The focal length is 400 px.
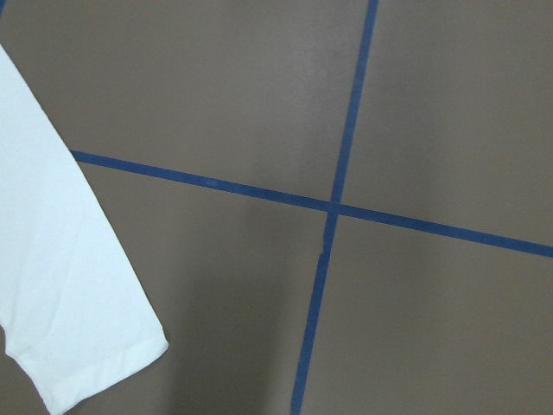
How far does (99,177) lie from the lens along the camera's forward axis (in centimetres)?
39.5

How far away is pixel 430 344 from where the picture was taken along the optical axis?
0.351 meters

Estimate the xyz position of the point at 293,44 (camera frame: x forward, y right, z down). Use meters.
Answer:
(0.411, 0.016, -0.166)

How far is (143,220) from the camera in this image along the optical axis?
385 millimetres

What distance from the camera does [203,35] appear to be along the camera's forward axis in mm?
418

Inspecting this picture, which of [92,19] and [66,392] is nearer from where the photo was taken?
[66,392]

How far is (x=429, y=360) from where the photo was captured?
0.349m

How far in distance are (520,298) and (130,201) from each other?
1.220 feet

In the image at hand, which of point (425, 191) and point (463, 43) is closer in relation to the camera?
point (425, 191)

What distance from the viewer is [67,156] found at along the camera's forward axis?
1.309 feet

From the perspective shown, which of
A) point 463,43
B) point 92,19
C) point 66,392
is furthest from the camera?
point 92,19

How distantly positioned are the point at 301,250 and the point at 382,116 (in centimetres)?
15.3

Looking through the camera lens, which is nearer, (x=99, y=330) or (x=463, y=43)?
(x=99, y=330)

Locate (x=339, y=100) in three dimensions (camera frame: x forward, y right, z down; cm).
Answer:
(39.7, 6.1, -10.5)

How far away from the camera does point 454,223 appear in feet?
1.212

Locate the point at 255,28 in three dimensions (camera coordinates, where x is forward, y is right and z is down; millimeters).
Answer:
(416, -23, -186)

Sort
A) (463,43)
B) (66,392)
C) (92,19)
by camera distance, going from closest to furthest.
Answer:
(66,392), (463,43), (92,19)

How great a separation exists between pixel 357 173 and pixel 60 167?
11.52 inches

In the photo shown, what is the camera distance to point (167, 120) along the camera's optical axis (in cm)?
40.2

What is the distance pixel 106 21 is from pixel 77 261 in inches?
10.04

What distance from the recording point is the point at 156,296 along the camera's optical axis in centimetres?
37.1

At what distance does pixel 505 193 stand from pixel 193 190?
294mm

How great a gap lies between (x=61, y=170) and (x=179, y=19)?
198 millimetres
